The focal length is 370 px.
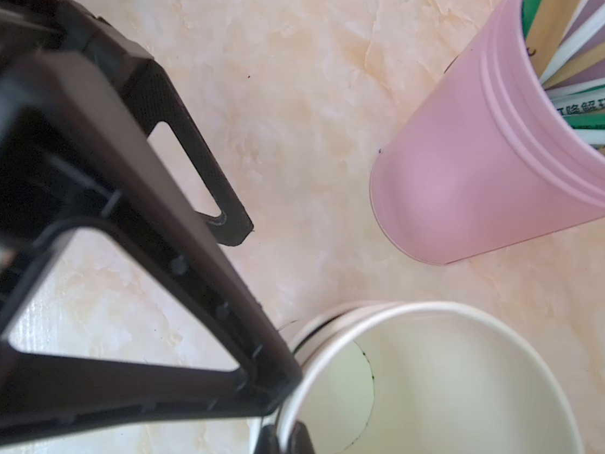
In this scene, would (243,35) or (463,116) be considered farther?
(243,35)

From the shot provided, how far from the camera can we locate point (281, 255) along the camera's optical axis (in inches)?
10.48

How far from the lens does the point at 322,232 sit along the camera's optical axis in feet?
0.906

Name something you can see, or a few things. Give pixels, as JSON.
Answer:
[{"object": "innermost white paper cup", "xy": [431, 431]}]

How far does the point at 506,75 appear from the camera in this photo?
0.151m

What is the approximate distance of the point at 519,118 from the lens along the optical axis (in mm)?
150

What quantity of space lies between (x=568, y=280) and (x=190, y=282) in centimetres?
33.4

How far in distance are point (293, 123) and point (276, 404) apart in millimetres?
238

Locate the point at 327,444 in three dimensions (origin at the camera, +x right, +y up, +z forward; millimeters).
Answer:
(12, -103, 184)

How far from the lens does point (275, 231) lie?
0.270 meters

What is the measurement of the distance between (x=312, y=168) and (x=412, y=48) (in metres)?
0.146

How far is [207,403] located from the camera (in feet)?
0.263

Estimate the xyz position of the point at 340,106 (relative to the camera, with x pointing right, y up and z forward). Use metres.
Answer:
(0.030, 0.093, 0.305)

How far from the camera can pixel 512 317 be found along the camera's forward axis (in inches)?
11.30

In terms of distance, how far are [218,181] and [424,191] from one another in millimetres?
125

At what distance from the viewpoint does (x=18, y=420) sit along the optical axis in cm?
6.0

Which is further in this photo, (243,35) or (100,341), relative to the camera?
(243,35)

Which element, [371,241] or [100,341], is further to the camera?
[371,241]
